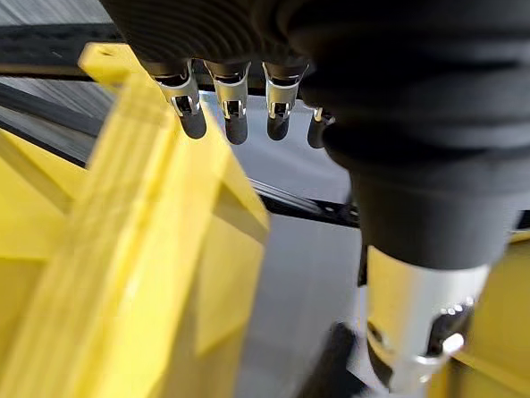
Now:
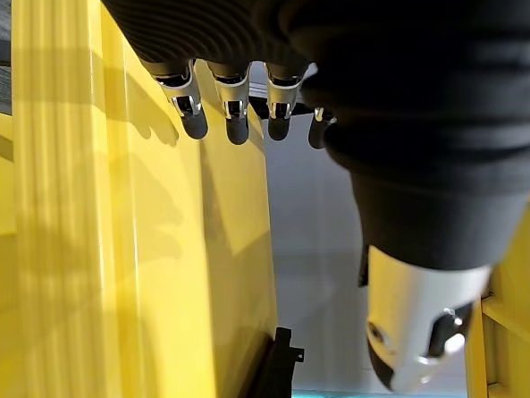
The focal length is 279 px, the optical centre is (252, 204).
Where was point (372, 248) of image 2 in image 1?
on the gripper
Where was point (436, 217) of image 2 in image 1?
on the gripper
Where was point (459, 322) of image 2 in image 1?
on the gripper
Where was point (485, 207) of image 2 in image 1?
on the gripper
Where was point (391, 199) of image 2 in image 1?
on the gripper
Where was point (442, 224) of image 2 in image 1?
on the gripper
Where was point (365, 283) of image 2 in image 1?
on the gripper
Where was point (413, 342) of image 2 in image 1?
on the gripper
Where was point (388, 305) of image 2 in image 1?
on the gripper
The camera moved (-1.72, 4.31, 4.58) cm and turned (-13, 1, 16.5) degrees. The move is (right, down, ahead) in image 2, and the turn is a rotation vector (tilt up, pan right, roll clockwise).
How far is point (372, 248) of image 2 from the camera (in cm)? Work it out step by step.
Match in image 1: it moves with the camera, so can't triangulate
Depth ≈ 7.0 cm
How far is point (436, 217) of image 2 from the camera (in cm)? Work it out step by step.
Match in image 1: it moves with the camera, so can't triangulate
Depth ≈ 5.6 cm
